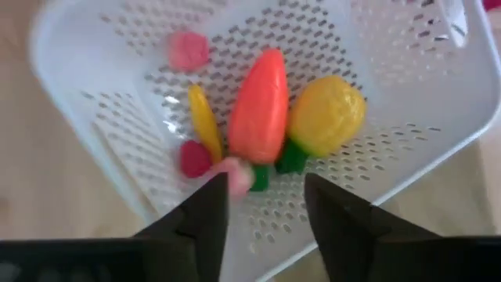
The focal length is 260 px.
vector from the fingertips to the red berry, camera axes (x right, y down, z forward), in cm? Answer: (-4.8, -0.7, 6.6)
What is the 3D position of the yellow lemon relative to the camera, given as x, y, z in cm with axes x right, y down, z forward? Answer: (5.0, -1.5, 16.3)
vector from the fingertips to the yellow slice, camera axes (x right, y down, z forward), in cm? Answer: (-4.2, -3.1, 7.1)
